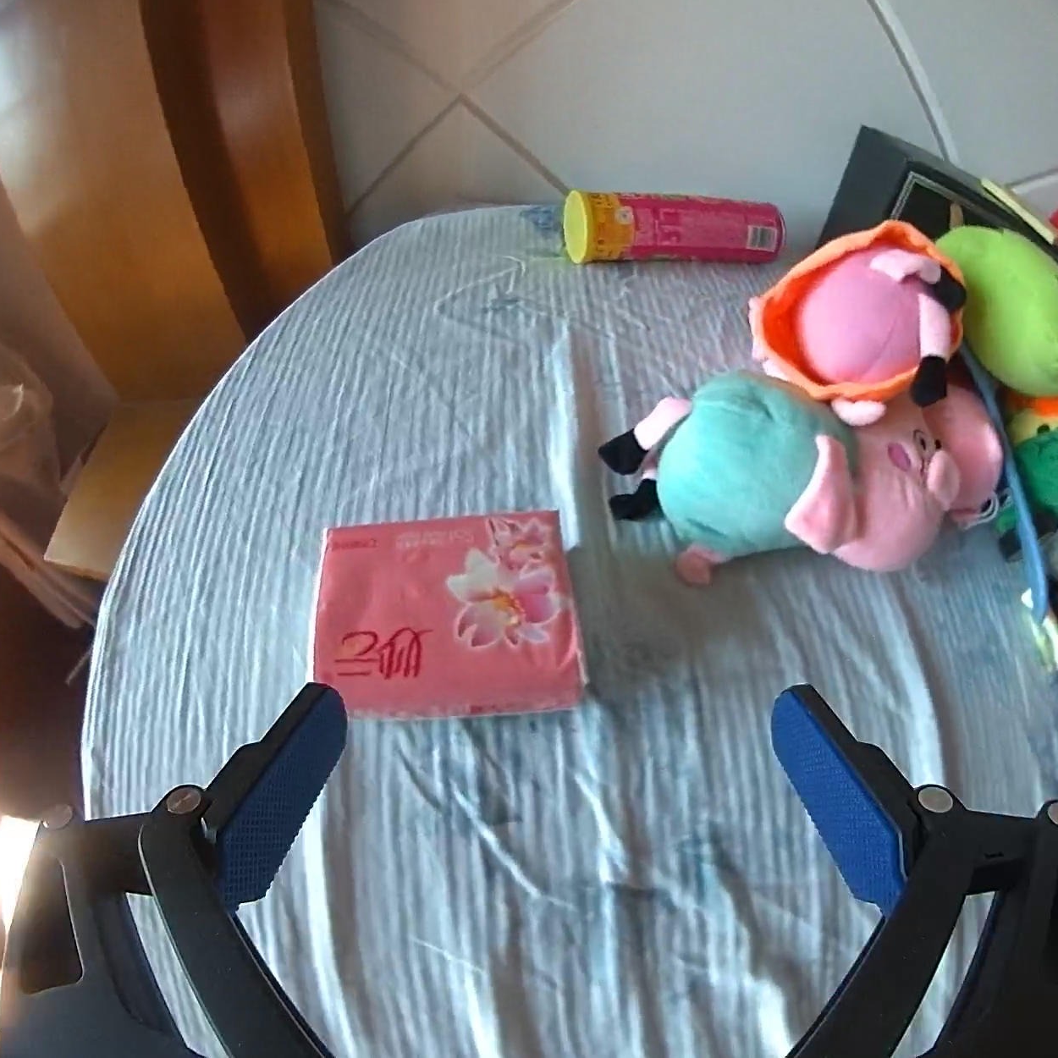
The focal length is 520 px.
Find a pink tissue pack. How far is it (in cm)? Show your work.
Location: (449, 614)
Edge pixels: (436, 519), (450, 716)
Size in the image = √((450 - 436)² + (716 - 519)²) = 197 px
True size ≈ 8.8 cm
Distance = focal length · true size / size in the image = 520 · 8.8 / 197 = 23.2 cm
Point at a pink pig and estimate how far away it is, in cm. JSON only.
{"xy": [840, 483], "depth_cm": 23.3}
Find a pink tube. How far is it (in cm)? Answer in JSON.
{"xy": [673, 227], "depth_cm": 39.5}
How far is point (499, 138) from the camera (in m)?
0.44
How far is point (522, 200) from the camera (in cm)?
50.7
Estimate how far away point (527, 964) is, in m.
0.18
